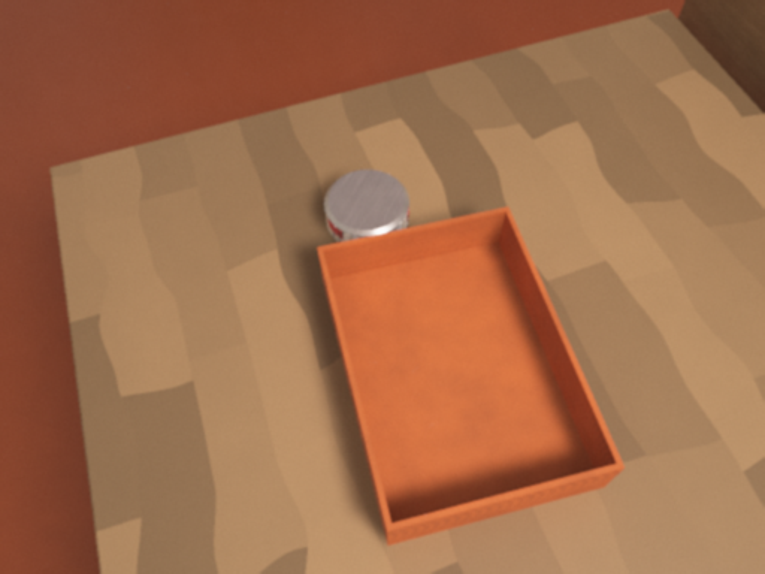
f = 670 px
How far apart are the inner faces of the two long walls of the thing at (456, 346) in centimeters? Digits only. 18
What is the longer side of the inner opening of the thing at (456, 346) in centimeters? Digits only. 25
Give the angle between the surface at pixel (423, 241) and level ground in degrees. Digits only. 90
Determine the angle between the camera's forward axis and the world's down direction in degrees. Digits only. 31
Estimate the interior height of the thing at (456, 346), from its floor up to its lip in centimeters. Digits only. 5
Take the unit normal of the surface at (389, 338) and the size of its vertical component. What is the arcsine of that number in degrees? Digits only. 90
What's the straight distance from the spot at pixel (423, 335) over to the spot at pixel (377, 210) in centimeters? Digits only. 13
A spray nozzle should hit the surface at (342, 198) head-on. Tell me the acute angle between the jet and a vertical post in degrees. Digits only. 0
